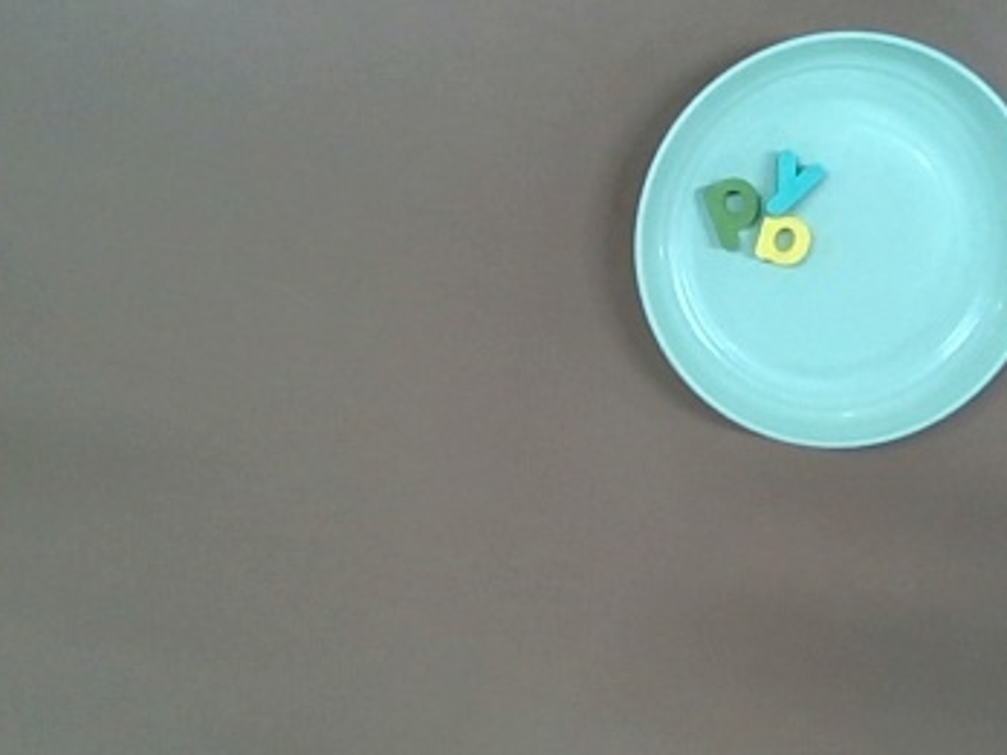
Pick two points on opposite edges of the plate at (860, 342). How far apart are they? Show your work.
Physical size ~ 19.9 cm
Edge pixels: (842, 33), (842, 446)
Apparent size = 446 - 33 = 413 px
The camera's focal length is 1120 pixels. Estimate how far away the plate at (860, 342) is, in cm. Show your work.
Distance = focal length * physical size / apparent size = 1120 * 19.9 / 413 = 54.0 cm
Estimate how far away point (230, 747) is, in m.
0.62
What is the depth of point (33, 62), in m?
0.53
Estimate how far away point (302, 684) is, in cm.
60.9
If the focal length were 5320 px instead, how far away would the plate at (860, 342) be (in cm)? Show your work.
Distance = focal length * physical size / apparent size = 5320 * 19.9 / 413 = 256.3 cm
